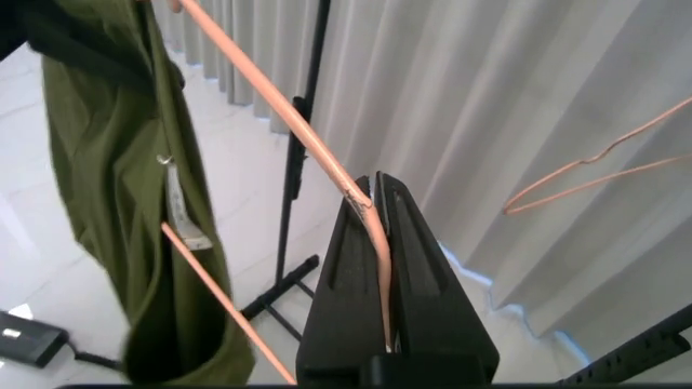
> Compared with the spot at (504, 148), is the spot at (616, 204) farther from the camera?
nope
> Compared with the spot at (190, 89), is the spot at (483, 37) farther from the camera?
nope
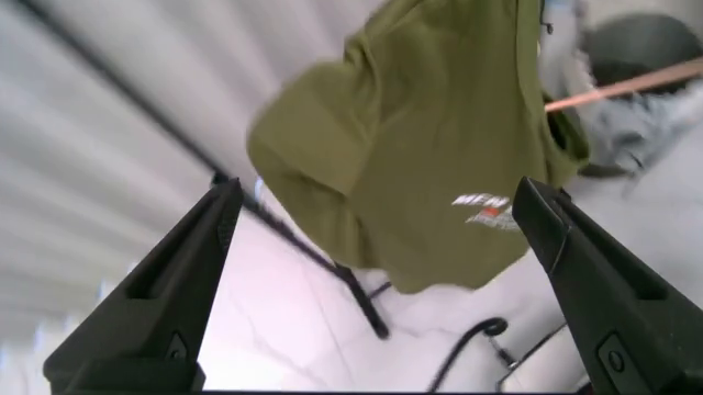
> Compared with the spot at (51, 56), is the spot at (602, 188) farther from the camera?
yep
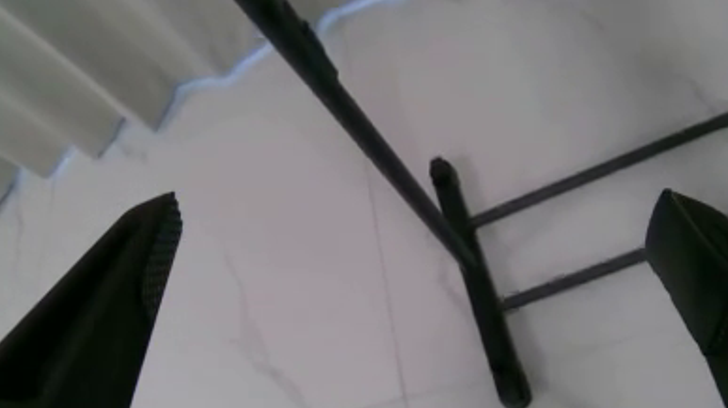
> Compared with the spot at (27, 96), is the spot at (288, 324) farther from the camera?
nope
